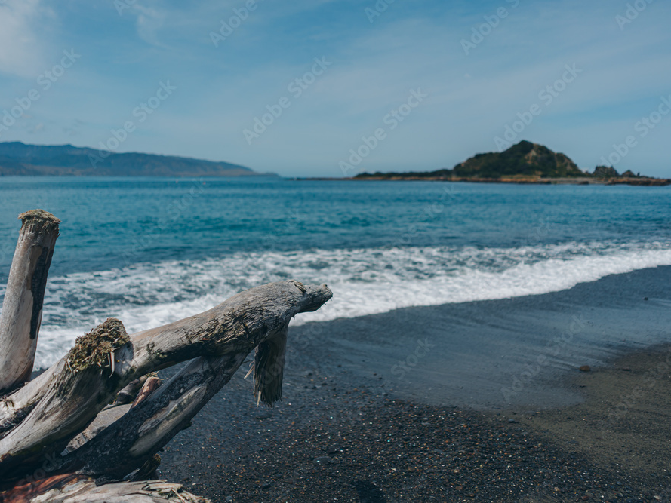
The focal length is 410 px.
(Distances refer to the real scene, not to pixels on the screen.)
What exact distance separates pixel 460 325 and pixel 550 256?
9.74 metres

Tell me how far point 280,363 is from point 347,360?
3.42 metres

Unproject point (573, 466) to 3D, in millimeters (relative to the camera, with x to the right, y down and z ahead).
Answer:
(2428, 2198, 4209)

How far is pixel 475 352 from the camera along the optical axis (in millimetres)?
7304

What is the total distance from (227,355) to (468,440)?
3.06 metres

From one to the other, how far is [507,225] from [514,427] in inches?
1004

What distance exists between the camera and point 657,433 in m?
4.78

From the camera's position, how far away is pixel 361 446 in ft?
15.1

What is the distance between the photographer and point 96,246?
1919 centimetres

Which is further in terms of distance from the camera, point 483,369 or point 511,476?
point 483,369

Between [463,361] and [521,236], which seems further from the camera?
[521,236]

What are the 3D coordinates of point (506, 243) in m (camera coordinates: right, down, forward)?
(8.36, -0.37, 20.09)

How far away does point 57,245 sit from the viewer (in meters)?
19.5

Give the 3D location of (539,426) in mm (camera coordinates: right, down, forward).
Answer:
(2464, 2119, 4979)

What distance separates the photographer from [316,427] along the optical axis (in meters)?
5.00

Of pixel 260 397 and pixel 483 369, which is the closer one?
pixel 260 397

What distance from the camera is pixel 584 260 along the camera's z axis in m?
15.6

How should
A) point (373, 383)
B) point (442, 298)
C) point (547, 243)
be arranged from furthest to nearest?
point (547, 243), point (442, 298), point (373, 383)

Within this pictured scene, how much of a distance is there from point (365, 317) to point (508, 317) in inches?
125

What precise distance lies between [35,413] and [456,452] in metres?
3.92

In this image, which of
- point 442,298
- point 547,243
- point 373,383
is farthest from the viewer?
point 547,243

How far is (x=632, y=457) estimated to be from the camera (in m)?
4.34

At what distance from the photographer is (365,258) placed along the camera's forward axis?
1630 cm
